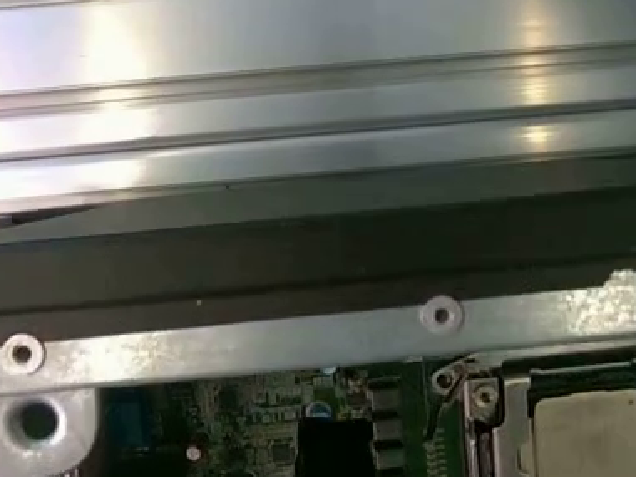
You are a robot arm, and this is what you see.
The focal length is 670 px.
Seen from the camera, which is farther off, point 218,387 or point 390,213? Point 218,387
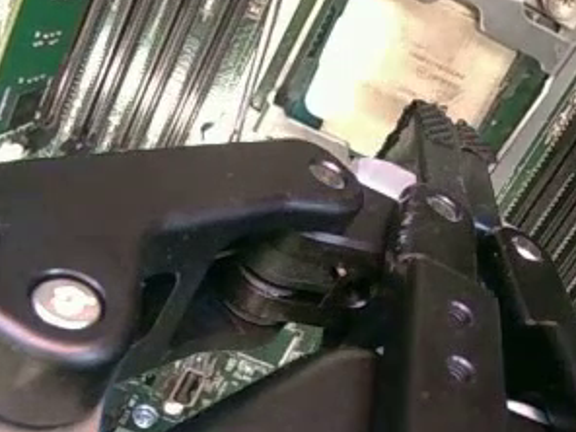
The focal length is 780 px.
Seen from the camera, which is farther off, point 84,144 or point 419,220? Point 84,144
